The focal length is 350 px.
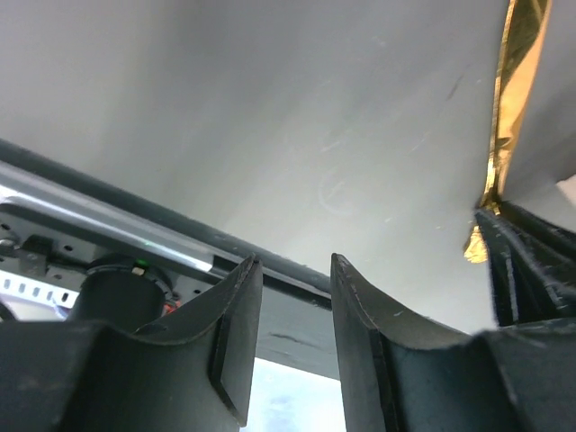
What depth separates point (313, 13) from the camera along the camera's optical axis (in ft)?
0.53

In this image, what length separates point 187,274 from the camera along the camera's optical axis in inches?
11.32

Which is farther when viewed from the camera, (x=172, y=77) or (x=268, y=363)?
(x=268, y=363)

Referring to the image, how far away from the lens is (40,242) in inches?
9.98

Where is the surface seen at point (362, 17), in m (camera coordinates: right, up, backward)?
(0.032, 0.092, -0.162)

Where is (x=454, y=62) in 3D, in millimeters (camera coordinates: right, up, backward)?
(82, 78, -177)

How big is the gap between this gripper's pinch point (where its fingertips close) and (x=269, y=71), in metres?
0.10

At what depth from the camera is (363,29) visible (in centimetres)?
16.6

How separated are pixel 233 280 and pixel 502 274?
0.623 feet

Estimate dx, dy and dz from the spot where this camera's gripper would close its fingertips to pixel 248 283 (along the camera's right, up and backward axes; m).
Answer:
(-0.015, -0.002, 0.040)

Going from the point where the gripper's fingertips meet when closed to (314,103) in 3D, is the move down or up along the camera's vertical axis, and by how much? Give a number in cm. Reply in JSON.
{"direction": "up", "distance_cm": 8.1}

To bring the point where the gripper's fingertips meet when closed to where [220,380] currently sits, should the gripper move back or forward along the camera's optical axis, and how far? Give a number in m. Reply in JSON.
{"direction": "back", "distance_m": 0.078}

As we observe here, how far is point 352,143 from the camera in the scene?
0.21 metres

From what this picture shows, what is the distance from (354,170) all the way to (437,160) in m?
0.05

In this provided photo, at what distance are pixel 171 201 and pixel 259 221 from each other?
6.2 centimetres

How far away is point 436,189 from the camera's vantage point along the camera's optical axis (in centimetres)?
23.6

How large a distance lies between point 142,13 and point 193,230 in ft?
0.50

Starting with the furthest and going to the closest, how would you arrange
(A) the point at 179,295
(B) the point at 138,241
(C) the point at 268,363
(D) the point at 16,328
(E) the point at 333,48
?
(C) the point at 268,363 > (A) the point at 179,295 > (B) the point at 138,241 > (E) the point at 333,48 > (D) the point at 16,328

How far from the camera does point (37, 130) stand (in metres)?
0.20

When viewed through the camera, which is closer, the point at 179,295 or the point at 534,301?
the point at 534,301

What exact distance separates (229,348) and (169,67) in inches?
5.93

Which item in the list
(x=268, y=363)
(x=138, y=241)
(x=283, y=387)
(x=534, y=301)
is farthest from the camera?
(x=283, y=387)

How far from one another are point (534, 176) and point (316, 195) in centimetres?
14.4

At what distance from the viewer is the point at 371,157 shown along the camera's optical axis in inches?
8.52

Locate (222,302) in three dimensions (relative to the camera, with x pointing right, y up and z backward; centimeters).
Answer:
(-1.8, -2.2, -9.2)

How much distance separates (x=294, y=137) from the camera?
0.21 metres

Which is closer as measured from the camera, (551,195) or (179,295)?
(551,195)
